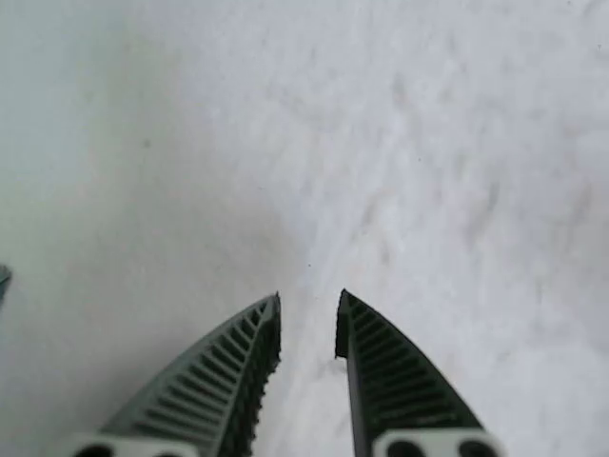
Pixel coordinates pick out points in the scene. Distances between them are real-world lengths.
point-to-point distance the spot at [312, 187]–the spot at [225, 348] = 8.7 cm
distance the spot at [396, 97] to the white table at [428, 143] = 2.3 cm
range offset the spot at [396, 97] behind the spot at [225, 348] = 6.8 cm
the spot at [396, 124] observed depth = 17.2 cm
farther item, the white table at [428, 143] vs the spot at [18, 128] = the spot at [18, 128]
